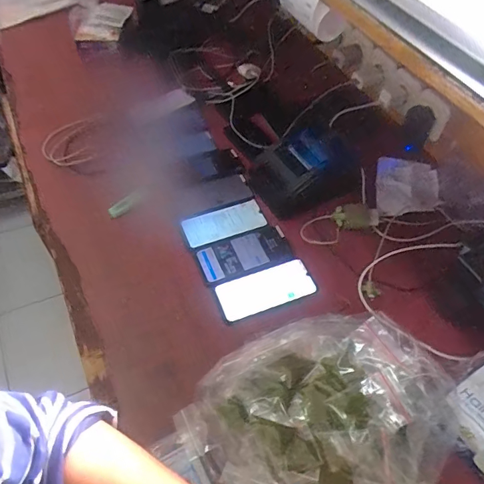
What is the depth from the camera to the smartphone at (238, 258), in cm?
76.2
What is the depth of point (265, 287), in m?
0.726
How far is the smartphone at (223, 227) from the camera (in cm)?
80.2
